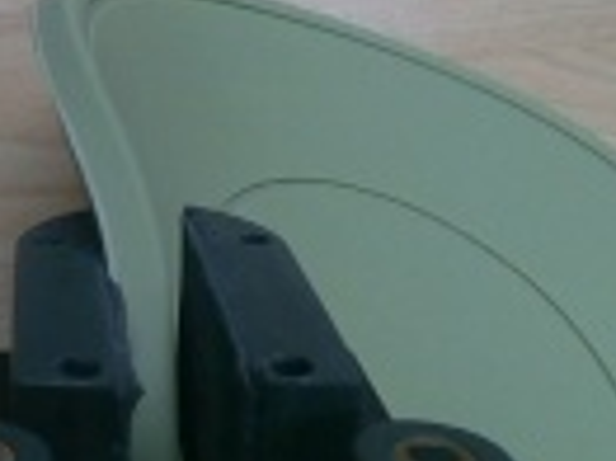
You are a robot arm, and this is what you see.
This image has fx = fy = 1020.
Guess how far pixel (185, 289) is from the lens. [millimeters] 100 millimeters
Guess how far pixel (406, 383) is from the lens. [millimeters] 169 millimeters
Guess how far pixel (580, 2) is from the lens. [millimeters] 236 millimeters
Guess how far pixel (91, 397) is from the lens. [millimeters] 76 millimeters
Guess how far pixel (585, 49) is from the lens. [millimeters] 228 millimeters
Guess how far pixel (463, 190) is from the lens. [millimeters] 190 millimeters
